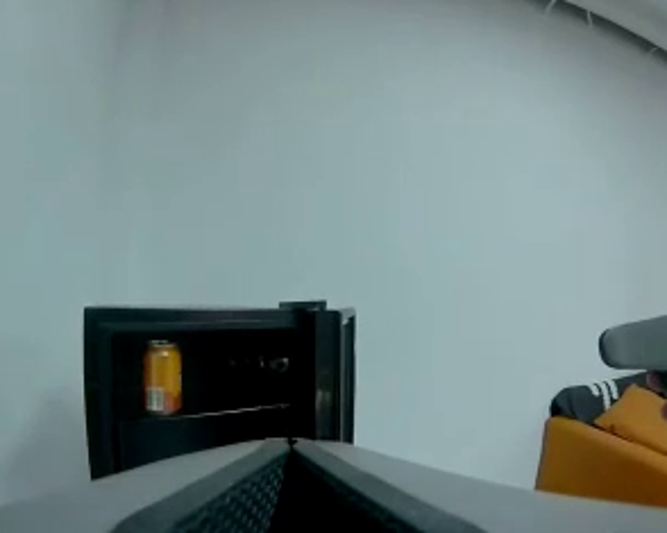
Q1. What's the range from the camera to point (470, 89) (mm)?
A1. 1470mm

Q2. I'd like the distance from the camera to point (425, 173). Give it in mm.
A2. 1393mm

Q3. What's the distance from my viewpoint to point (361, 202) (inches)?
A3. 52.4in

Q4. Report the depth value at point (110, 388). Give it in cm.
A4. 39.9cm

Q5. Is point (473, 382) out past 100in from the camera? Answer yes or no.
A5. no

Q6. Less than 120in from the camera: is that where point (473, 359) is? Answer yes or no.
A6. yes

